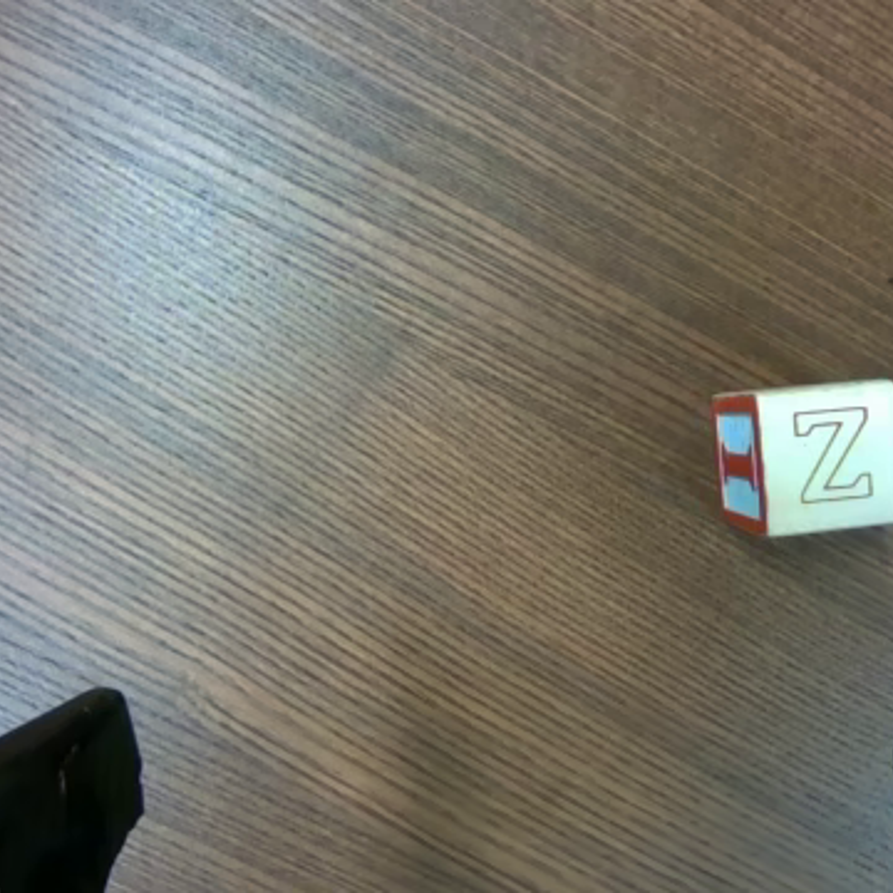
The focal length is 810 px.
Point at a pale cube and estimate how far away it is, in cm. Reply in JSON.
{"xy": [809, 437], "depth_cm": 16.3}
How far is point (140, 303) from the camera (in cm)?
18.0
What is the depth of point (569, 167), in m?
0.188
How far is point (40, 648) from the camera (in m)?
0.181
